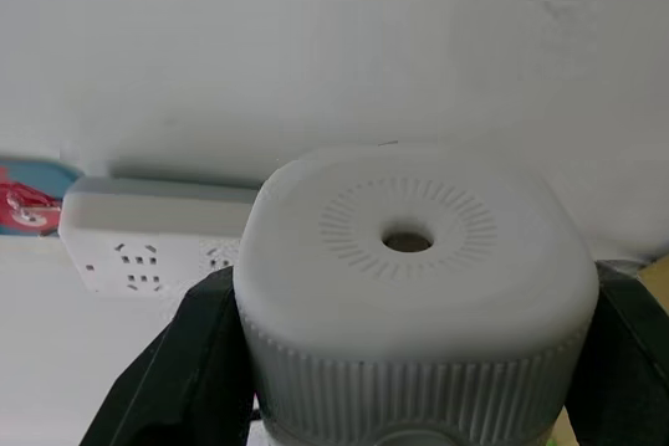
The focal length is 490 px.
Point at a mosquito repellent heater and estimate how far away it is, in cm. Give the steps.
Pixel: (417, 285)
Opposite edges: (244, 324), (587, 324)
Size in pixels = 587 - 244 = 343 px
Real size: about 4.8 cm
Depth = focal length * real size / size in pixels = 490 * 4.8 / 343 = 6.9 cm
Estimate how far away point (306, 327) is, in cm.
6.4
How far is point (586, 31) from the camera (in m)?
0.176
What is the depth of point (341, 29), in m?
0.174
